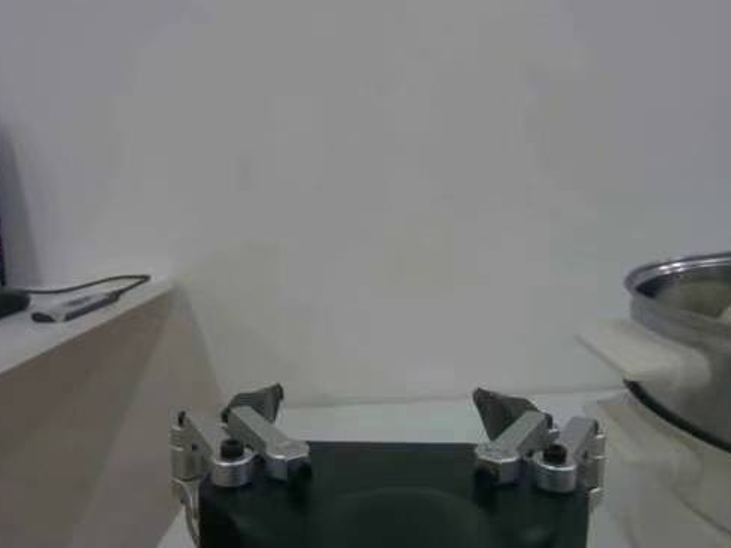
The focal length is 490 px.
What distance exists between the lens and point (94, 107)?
26.08 inches

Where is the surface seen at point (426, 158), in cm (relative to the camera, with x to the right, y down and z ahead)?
(7.9, -15.0, 64.0)

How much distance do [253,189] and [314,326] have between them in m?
0.206

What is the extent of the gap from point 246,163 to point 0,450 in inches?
24.11

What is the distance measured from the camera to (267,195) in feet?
2.177

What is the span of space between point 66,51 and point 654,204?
2.640 feet

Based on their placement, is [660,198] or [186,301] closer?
[660,198]

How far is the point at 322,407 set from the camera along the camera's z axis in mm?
698

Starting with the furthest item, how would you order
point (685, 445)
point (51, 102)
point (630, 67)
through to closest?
1. point (51, 102)
2. point (630, 67)
3. point (685, 445)

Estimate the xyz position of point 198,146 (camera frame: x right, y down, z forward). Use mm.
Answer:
(-226, -172, 659)

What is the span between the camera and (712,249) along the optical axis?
0.632 metres

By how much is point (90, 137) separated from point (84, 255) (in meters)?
0.166

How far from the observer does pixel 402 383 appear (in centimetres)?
69.3

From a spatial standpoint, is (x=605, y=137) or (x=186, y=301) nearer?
(x=605, y=137)

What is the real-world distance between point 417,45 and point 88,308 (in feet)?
1.612

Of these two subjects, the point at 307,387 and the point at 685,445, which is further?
the point at 307,387

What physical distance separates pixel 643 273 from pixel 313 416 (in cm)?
44.7

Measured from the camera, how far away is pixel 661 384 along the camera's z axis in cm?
29.0

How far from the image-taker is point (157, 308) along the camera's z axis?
70.2 centimetres

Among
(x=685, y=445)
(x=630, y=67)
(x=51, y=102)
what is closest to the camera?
(x=685, y=445)

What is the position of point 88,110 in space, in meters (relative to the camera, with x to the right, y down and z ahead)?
(-0.380, -0.223, 0.664)

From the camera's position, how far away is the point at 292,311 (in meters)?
0.688

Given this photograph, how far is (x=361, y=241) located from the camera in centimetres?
66.4
